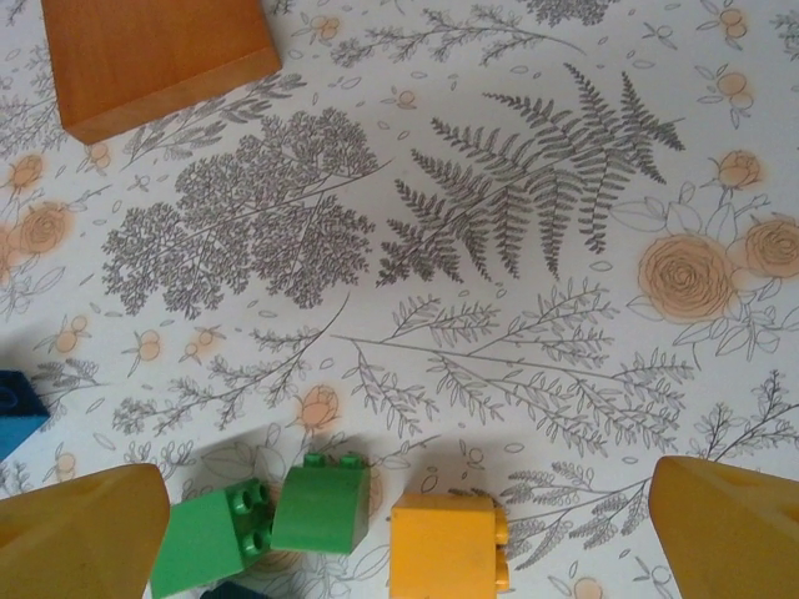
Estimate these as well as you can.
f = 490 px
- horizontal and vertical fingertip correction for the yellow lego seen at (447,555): 1.5 cm to the right / 8.6 cm down.
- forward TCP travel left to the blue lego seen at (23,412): 11.7 cm.
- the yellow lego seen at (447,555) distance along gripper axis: 4.9 cm.
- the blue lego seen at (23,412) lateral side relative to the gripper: Left.
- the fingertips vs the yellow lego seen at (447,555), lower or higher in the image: Higher.
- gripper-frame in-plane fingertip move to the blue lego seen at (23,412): 18.1 cm to the left / 7.4 cm down.
